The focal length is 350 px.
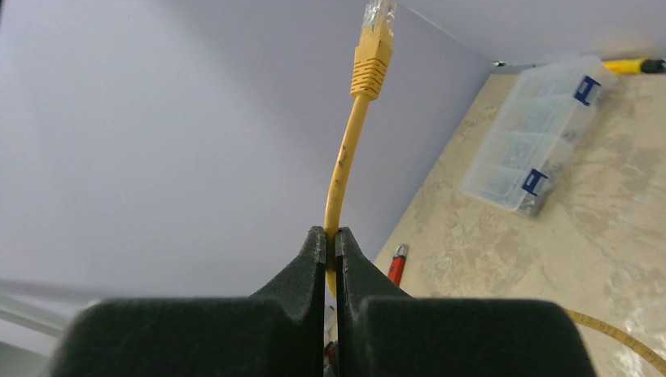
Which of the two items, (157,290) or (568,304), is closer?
(568,304)

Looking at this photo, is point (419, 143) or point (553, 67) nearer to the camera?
point (553, 67)

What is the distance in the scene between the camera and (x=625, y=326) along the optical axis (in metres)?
0.281

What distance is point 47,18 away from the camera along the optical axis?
686 mm

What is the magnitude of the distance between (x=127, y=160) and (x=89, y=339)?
85.9 centimetres

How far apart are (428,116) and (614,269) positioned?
52.8cm

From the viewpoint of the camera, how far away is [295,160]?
79.4 centimetres

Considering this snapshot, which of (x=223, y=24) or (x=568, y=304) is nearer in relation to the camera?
(x=568, y=304)

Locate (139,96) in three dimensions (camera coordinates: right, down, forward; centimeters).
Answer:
(-40.3, -19.1, 73.7)

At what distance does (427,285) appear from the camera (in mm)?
578

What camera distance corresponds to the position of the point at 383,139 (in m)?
0.793

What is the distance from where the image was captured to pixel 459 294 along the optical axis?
19.29 inches

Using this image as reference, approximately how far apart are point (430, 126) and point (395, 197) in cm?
17.9

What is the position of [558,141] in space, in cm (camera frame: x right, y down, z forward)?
(26.2, -5.5, 40.6)

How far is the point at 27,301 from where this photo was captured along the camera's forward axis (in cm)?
85.4

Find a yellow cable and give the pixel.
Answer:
(342, 178)

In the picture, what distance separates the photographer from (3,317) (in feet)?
2.827

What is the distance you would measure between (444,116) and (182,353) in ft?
2.683
